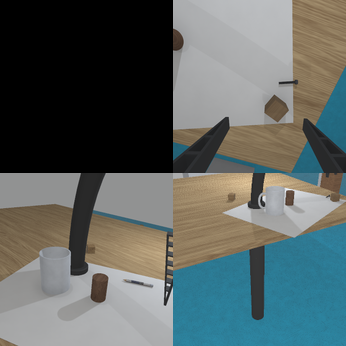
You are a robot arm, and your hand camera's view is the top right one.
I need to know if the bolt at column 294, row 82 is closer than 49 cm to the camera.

Yes.

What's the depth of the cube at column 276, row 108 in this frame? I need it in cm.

20.1 cm.

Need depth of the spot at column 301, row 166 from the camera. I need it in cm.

130.3 cm.

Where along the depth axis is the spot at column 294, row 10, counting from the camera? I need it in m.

0.189 m.

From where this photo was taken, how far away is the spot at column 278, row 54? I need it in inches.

8.3 in.

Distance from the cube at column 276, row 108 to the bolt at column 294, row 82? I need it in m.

0.073 m.

